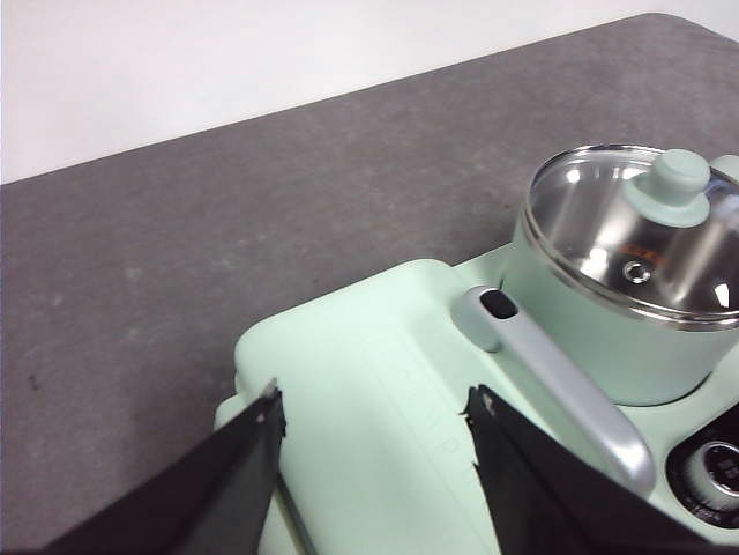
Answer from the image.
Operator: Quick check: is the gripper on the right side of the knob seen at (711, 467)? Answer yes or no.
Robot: no
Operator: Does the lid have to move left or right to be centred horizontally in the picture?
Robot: left
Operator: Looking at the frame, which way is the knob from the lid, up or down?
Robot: down
